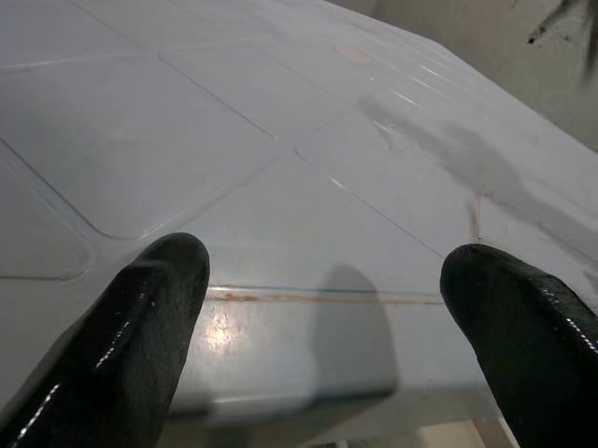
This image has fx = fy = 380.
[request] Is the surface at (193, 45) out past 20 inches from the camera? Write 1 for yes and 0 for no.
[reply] 0
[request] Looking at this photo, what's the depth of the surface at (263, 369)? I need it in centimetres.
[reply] Depth: 10.0 centimetres.
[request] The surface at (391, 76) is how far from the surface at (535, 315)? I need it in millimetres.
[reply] Straight line: 393 millimetres.
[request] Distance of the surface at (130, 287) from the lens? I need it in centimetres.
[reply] Somewhere near 6.8 centimetres.
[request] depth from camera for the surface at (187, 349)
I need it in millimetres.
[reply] About 90 millimetres from the camera.
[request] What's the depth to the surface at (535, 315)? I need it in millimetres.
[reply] About 68 millimetres from the camera.
